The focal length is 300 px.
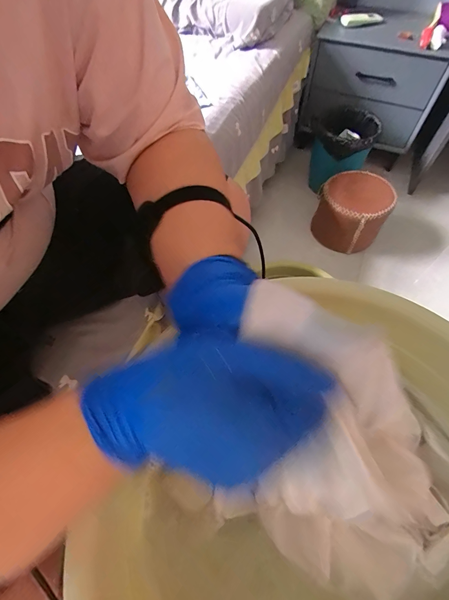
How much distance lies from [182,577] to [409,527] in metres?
0.223

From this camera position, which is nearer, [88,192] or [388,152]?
[88,192]

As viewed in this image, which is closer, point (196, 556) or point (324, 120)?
point (196, 556)

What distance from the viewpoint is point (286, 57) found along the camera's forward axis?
0.973m

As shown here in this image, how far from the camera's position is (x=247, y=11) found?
86.0 centimetres

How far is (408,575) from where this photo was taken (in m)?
0.280

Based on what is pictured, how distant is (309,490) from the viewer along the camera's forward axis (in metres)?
0.205

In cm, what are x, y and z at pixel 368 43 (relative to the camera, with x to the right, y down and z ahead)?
(45.5, -81.0, 94.8)

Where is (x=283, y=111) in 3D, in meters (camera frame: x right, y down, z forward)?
(0.206, -0.651, 1.041)

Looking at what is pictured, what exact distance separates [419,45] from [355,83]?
19.6 cm

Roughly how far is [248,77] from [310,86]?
366 mm

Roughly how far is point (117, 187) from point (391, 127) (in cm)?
105.9

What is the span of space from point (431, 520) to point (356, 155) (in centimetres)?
111.6

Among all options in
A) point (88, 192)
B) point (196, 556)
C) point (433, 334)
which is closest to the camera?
point (196, 556)

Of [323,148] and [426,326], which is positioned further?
[323,148]

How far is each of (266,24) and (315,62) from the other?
0.232 m

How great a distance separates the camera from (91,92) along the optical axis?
9.89 inches

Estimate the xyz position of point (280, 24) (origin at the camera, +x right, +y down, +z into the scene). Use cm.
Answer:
(17.6, -86.7, 94.6)

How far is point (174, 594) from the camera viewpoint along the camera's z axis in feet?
0.862

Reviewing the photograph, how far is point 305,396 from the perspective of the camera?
0.169 metres

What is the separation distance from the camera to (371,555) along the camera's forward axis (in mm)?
286

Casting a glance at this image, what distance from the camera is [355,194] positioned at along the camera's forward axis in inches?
37.36

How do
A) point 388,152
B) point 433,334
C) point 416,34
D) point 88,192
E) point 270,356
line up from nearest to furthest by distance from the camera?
1. point 270,356
2. point 433,334
3. point 88,192
4. point 416,34
5. point 388,152
